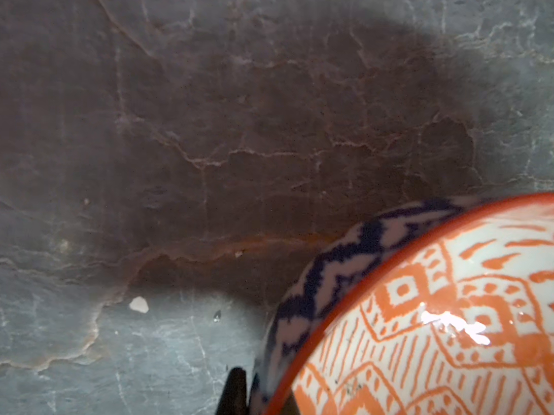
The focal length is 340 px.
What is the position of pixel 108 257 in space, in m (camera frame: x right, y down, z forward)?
(-0.056, 0.015, 0.111)

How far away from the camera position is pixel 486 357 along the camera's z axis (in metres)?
0.131

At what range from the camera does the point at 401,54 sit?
0.112 metres

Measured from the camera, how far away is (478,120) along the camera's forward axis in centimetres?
12.5

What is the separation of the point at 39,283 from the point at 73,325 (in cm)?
1.8

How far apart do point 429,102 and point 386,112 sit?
0.052ft

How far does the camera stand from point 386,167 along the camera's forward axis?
0.404 ft

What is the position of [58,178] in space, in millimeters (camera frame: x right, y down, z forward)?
(-67, -8, 101)

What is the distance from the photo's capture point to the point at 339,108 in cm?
11.3

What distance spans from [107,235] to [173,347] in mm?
47

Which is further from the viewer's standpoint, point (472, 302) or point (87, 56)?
point (472, 302)

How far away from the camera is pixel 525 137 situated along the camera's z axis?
0.132 metres

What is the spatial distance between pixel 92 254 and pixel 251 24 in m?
0.085

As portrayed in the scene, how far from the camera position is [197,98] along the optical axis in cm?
10.3

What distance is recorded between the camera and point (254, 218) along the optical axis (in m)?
0.118

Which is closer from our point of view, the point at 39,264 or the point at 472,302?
the point at 39,264

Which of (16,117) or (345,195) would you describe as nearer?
(16,117)
